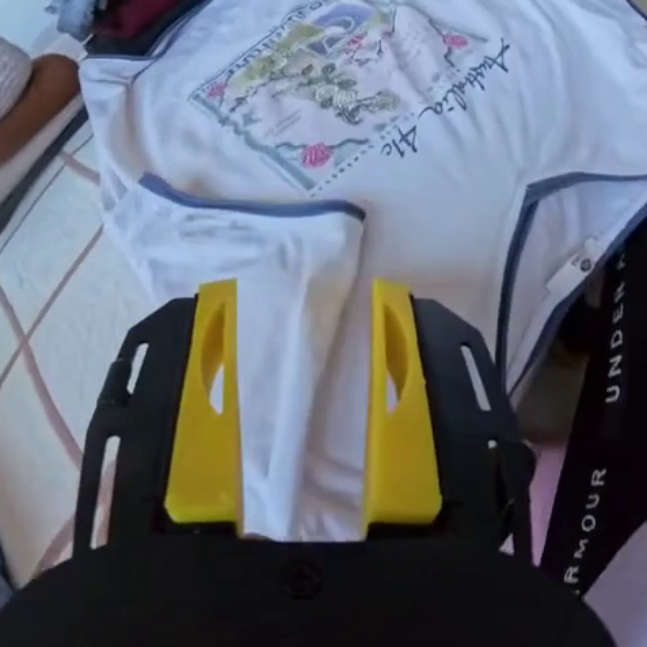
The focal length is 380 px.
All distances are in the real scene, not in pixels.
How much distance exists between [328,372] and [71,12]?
609 millimetres

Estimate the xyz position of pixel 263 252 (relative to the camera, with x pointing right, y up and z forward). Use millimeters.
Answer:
(-38, 44, 237)

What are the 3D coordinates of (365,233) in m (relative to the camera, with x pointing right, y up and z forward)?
(0.026, 0.054, 0.228)

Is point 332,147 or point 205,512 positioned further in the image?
point 332,147

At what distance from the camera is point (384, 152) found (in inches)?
9.49

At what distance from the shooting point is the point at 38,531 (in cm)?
23.0

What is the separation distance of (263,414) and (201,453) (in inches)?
5.51

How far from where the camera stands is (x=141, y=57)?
16.36 inches

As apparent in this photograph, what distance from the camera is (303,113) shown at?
0.897 ft

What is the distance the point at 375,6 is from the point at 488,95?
0.17 metres

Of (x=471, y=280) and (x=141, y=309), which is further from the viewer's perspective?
(x=141, y=309)

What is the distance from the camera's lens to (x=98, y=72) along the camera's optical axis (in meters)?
0.40

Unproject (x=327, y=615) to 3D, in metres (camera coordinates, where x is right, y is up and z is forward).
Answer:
(0.002, -0.042, 0.046)

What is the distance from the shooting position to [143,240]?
0.26 metres

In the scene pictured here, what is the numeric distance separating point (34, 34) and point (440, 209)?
8.026ft

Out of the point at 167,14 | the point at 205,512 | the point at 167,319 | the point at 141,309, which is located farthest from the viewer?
the point at 167,14

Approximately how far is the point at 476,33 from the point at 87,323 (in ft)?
1.36

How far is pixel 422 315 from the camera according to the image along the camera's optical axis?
0.345ft

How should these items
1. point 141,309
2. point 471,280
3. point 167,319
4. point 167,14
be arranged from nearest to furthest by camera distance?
point 167,319, point 471,280, point 141,309, point 167,14

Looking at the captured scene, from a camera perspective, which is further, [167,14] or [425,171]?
[167,14]

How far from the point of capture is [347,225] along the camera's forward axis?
219 mm

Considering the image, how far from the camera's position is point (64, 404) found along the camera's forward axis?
0.26 m

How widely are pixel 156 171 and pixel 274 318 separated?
20.4 centimetres
